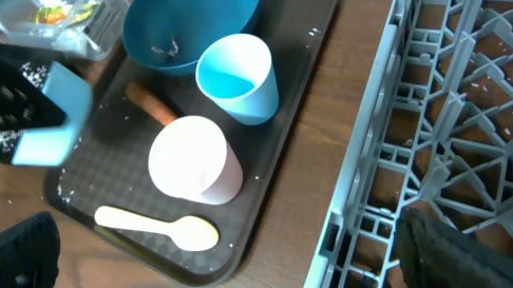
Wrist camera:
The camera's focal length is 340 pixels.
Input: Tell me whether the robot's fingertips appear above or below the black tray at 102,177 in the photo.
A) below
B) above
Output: A)
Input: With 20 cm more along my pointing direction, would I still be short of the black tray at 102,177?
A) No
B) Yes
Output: B)
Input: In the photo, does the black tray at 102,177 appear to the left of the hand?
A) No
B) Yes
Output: B)
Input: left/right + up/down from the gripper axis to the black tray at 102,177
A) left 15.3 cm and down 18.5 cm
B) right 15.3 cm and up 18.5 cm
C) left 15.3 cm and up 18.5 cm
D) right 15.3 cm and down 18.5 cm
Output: A)
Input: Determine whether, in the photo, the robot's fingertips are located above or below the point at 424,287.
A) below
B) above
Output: B)
